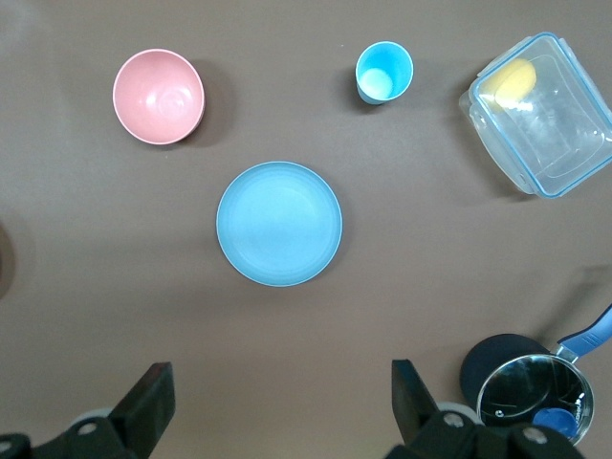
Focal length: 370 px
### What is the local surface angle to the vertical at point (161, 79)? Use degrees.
55

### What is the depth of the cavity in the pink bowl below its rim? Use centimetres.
4.0

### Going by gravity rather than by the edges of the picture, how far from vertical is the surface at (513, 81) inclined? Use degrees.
74

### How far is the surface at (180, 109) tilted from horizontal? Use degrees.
3

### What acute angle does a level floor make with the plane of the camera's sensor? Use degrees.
8

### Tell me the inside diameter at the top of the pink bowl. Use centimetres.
12.2

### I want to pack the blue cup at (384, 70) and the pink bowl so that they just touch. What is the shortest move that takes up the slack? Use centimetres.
23.1

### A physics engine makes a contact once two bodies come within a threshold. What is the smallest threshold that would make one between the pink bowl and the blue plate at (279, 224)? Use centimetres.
10.1

